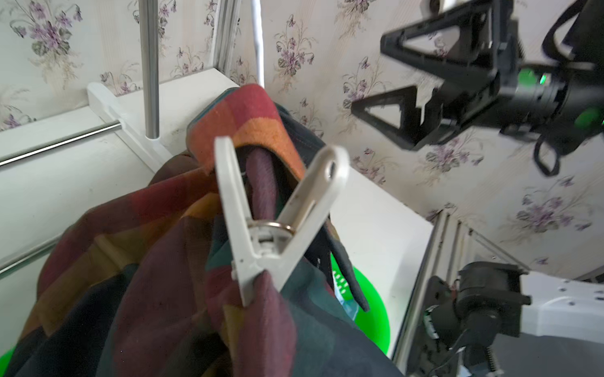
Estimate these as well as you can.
Please tell me whether the spot at (x=88, y=256) or the spot at (x=74, y=127) is farther from the camera. Reply in plain English. Depth comparison of the spot at (x=88, y=256) and the spot at (x=74, y=127): the farther is the spot at (x=74, y=127).
How much farther away does the spot at (x=286, y=72) sit than the spot at (x=425, y=26)? Round it. Reply in plain English. In this image, the spot at (x=286, y=72) is behind the spot at (x=425, y=26) by roughly 21in.
does the spot at (x=40, y=123) sit further than 10in away from the lens
(Y/N) Y
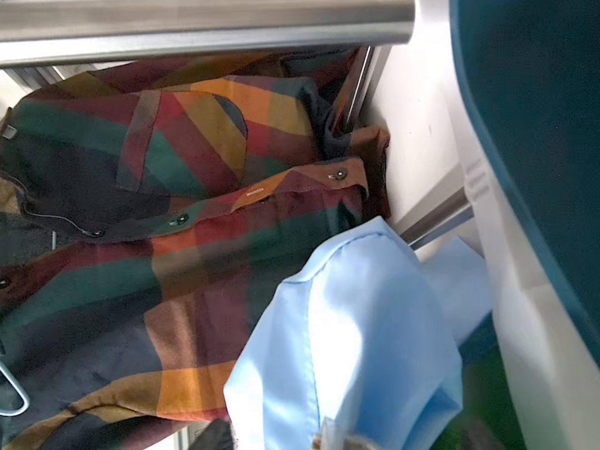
How much farther away does the spot at (x=171, y=208) sit than the spot at (x=557, y=247)? Round it. Reply in plain English. In this image, the spot at (x=171, y=208) is behind the spot at (x=557, y=247) by roughly 13in.
does the spot at (x=198, y=42) sit further than 3in away from the lens
(Y/N) Y
